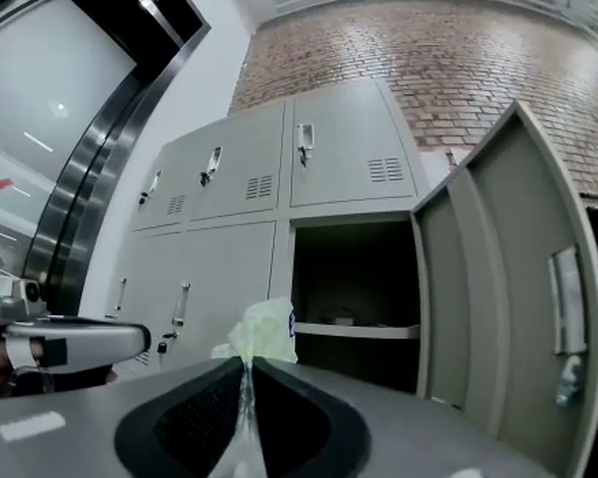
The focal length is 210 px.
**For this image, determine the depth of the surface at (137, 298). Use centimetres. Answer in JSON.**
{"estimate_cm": 46.2}

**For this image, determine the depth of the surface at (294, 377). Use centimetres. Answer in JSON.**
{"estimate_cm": 7.7}

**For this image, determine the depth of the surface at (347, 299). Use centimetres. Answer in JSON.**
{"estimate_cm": 65.7}

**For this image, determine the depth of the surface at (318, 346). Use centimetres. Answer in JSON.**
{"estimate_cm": 63.6}

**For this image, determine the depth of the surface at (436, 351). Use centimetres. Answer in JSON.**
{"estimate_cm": 27.9}

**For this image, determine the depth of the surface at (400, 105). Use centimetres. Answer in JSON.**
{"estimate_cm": 105.1}

